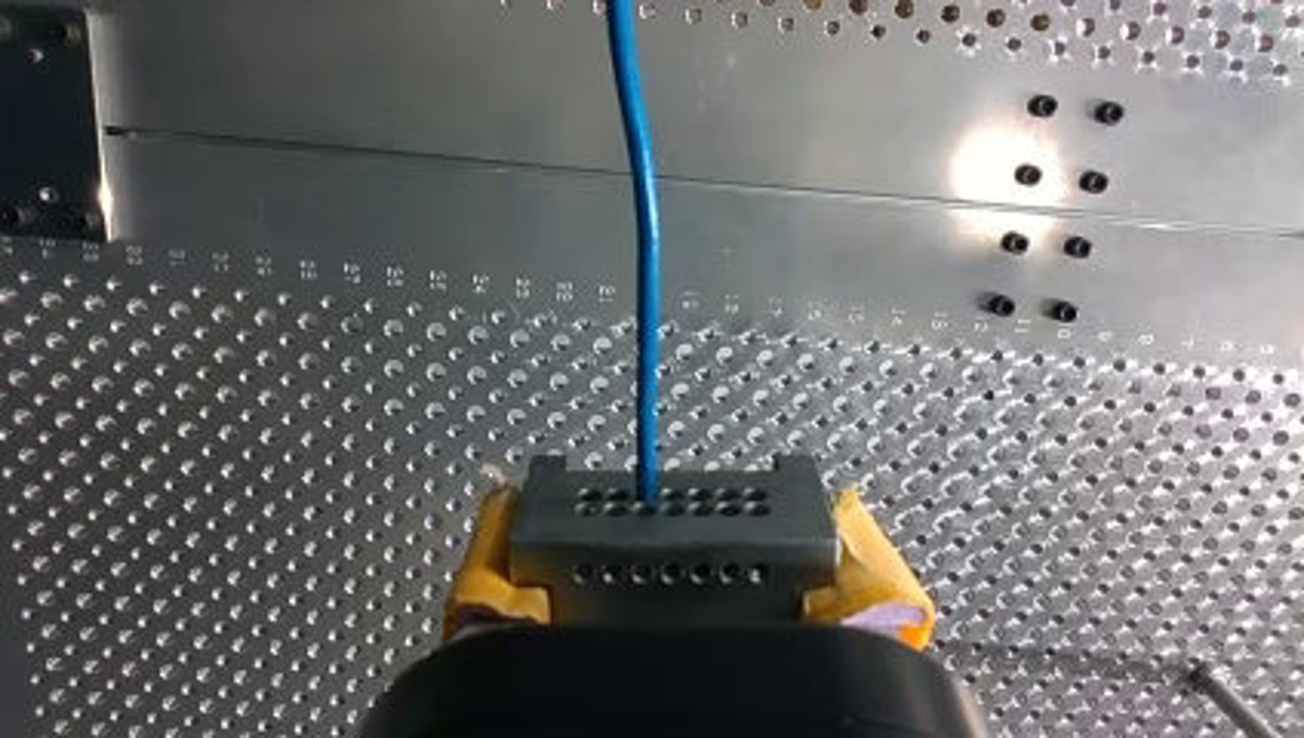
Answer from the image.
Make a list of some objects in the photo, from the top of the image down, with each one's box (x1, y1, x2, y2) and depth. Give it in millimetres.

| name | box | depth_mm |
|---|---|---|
| black metal plate | [0, 6, 105, 243] | 419 |
| black screw | [46, 22, 83, 46] | 400 |
| black screw | [0, 203, 34, 228] | 422 |
| black screw | [981, 295, 1015, 317] | 438 |
| black screw | [1046, 301, 1079, 323] | 440 |

